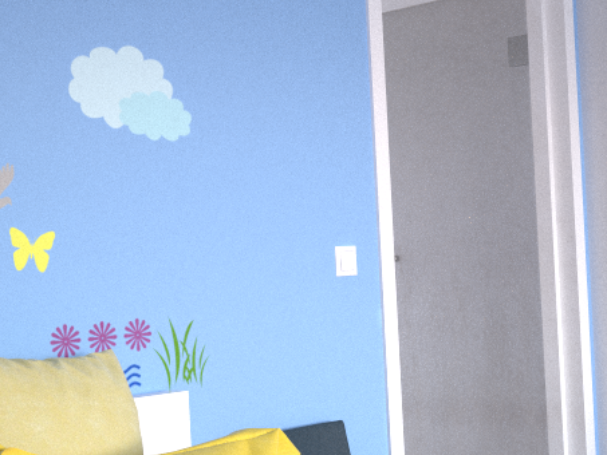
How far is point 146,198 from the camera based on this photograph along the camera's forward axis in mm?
2741

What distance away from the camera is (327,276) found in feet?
10.3

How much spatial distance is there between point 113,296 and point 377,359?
90 centimetres

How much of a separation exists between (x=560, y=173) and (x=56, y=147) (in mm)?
2005

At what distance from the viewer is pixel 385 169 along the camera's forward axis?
3.32m

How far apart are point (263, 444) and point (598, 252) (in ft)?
7.11

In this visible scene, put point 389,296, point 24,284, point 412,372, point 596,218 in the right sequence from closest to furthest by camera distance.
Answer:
point 24,284
point 389,296
point 596,218
point 412,372

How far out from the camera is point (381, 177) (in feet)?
10.8

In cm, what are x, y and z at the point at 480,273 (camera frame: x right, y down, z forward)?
(63, 16, 421)

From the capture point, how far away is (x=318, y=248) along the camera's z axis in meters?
3.13

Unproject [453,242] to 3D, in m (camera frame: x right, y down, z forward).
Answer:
(0.54, 0.06, 4.28)

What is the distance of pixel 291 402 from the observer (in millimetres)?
3024

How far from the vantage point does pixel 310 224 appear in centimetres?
311

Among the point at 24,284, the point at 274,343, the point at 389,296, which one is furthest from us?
the point at 389,296

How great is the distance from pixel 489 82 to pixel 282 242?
57.1 inches

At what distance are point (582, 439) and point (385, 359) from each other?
1.04 metres

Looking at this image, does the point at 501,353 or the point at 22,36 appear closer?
the point at 22,36

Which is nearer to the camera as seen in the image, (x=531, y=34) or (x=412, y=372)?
(x=531, y=34)

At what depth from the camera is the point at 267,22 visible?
3046 millimetres

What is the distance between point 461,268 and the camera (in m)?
4.26

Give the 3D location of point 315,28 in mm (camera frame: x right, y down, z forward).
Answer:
(32, -527, 3169)

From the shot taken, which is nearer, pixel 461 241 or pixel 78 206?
pixel 78 206

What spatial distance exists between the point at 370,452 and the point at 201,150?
0.97 metres
